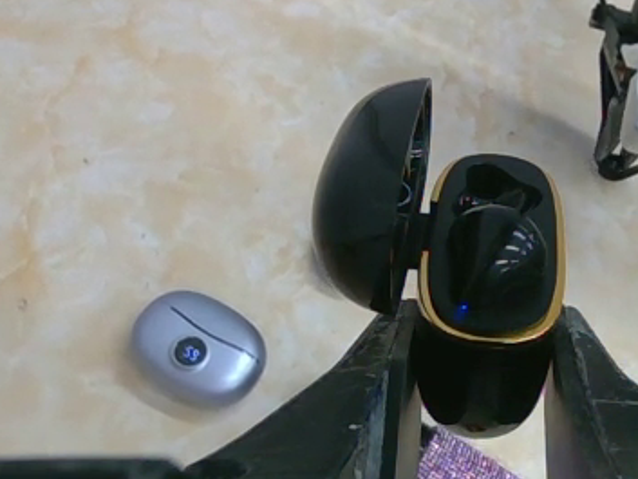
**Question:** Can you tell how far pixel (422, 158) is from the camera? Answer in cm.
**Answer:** 12.6 cm

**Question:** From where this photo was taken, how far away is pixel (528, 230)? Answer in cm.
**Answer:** 11.4 cm

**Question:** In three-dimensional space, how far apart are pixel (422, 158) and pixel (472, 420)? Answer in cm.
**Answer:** 4.2 cm

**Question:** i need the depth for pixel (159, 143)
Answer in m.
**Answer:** 0.468 m

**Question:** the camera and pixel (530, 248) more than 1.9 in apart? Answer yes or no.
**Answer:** yes

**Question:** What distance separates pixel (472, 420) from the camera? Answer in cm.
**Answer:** 12.0 cm

